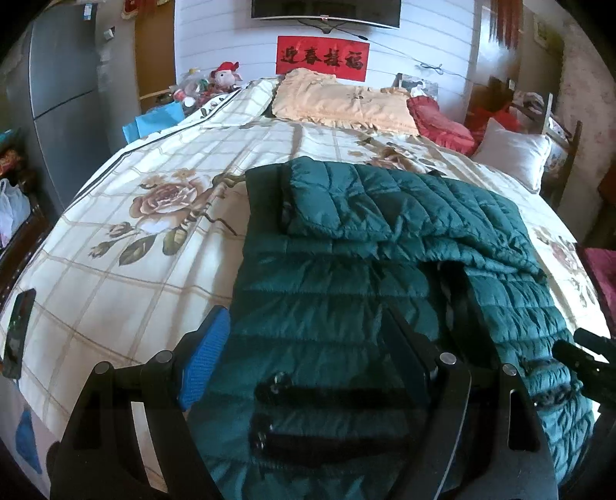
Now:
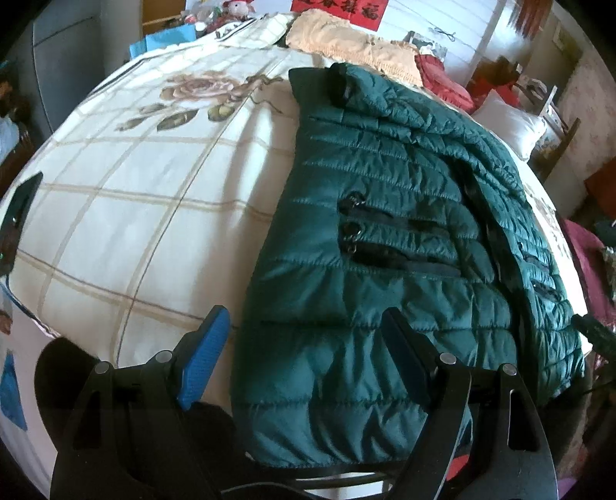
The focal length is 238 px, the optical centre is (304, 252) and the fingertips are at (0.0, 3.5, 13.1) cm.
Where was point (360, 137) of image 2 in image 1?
[307, 274]
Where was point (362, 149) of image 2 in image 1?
[304, 296]
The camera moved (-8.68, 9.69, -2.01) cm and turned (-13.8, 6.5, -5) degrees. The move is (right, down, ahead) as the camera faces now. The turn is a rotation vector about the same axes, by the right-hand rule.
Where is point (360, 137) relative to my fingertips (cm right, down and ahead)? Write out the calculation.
In image 1: (307, 274)
Lens distortion: too large to triangulate
Estimated depth: about 24.2 cm
Right of the camera: about 6.4 cm
Down from the camera: about -13.0 cm
Offset = (right, down, depth) - fingertips = (6.4, -13.0, 24.2) - (0.0, 3.5, 13.1) = (6.4, -16.5, 11.1) cm
Is that point where the fingertips would close? no
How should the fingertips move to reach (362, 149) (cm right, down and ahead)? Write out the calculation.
In image 1: (304, 296)
Lens distortion: too large to triangulate
Estimated depth: about 22.9 cm
Right of the camera: about 6.1 cm
Down from the camera: about -10.8 cm
Offset = (right, down, depth) - fingertips = (6.1, -10.8, 22.9) - (0.0, 3.5, 13.1) = (6.1, -14.3, 9.8) cm
Is that point where the fingertips would close? no
